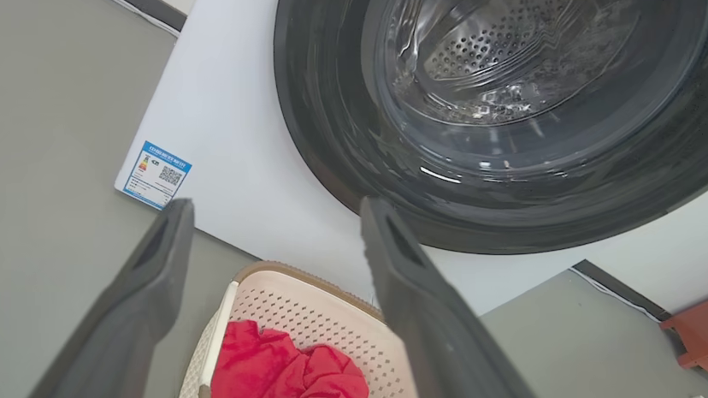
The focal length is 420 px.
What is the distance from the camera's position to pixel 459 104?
507mm

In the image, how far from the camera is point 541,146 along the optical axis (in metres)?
0.526

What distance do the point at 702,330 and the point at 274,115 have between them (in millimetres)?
1603

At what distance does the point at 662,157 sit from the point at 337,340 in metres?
0.437

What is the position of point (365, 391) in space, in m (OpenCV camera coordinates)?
(0.011, 0.242, 0.566)

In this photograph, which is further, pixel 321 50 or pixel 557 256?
pixel 557 256

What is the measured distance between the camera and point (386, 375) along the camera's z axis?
1.973 feet

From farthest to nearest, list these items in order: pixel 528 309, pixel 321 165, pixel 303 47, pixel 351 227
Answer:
pixel 528 309 > pixel 351 227 > pixel 321 165 > pixel 303 47

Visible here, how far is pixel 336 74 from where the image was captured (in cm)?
41.6

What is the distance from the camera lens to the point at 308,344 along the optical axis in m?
0.609

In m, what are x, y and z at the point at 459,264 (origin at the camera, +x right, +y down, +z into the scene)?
(0.148, 0.092, 0.650)

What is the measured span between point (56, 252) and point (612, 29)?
0.688 m

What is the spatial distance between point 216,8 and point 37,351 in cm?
41.9

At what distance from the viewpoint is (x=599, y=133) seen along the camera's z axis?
502 millimetres

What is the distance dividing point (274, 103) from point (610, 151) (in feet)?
1.222

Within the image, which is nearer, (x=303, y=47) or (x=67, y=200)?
(x=303, y=47)

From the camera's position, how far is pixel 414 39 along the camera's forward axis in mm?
442

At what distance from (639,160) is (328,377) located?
16.94 inches

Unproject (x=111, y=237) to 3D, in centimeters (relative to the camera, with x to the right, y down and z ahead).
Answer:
(-33.7, 5.6, 54.2)

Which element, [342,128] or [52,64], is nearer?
[342,128]

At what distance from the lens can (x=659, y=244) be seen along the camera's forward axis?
52.20 inches

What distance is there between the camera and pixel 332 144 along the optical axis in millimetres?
464

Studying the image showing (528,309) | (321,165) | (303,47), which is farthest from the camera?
(528,309)
